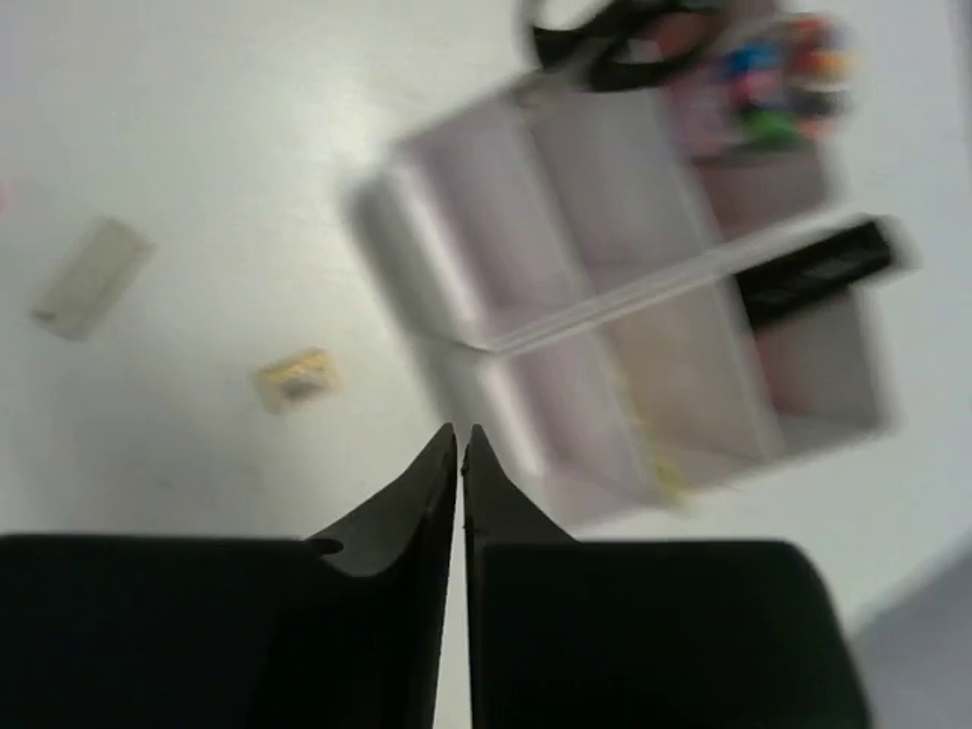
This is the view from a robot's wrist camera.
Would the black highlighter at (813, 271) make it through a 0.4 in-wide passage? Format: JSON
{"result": false}

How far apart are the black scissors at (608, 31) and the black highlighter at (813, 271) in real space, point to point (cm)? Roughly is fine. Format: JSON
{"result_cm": 12}

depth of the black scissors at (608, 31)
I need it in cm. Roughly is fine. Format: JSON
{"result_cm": 20}

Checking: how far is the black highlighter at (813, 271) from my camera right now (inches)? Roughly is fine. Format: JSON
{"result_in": 9}

